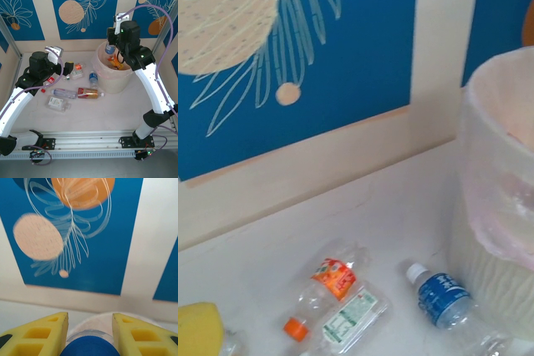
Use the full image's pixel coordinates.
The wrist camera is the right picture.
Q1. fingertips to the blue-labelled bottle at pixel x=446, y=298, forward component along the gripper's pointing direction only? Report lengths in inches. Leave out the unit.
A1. 10.0

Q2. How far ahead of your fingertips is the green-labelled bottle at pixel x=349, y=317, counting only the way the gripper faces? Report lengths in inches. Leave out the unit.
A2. 9.2

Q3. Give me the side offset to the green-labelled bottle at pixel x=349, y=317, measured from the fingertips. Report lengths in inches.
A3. left by 1.6

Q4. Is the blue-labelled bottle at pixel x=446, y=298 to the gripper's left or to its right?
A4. right

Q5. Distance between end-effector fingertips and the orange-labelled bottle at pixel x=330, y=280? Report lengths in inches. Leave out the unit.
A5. 14.5

